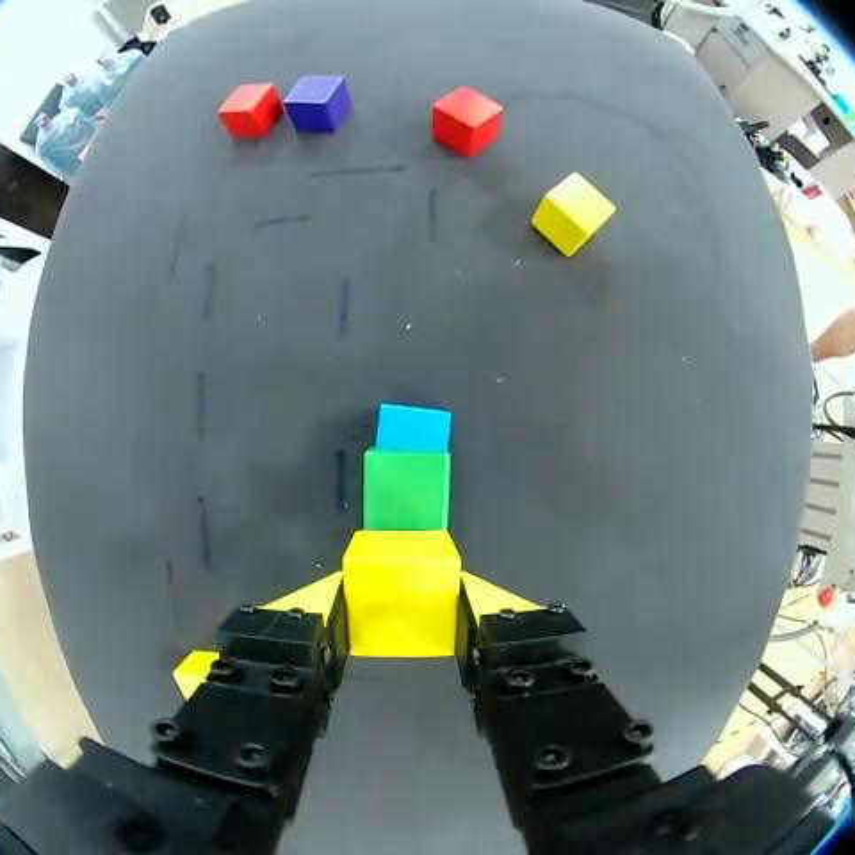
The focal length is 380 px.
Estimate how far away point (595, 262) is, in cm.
17.7
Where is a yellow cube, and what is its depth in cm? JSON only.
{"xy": [574, 209], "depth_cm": 14.7}
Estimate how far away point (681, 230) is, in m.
0.17
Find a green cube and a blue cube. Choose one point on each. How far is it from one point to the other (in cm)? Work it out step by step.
Green cube: at (405, 481), depth ≈ 12.6 cm
Blue cube: at (408, 428), depth ≈ 15.7 cm
Offset across the image ≈ 1.9 cm
Depth offset = 15.7 − 12.6 = 3.1 cm
Total distance = √(offset across the image² + depth offset²) = √(1.9² + 3.1²) = 3.6 cm
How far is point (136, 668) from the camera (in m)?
0.20
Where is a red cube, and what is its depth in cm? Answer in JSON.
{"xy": [464, 116], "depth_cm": 14.8}
